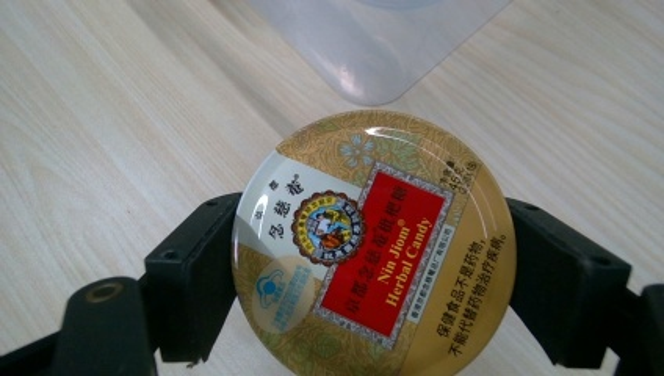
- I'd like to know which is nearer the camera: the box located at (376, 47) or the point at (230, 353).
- Should be the point at (230, 353).
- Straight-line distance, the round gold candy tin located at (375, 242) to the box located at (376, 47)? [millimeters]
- Close to 185 mm.
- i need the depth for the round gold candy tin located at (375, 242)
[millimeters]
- Somewhere near 70 mm.
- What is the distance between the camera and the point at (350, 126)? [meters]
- Depth: 0.073 m.
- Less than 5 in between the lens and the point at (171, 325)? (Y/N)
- Y
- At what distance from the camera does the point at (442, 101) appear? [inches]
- The camera is 8.5 in from the point at (442, 101).
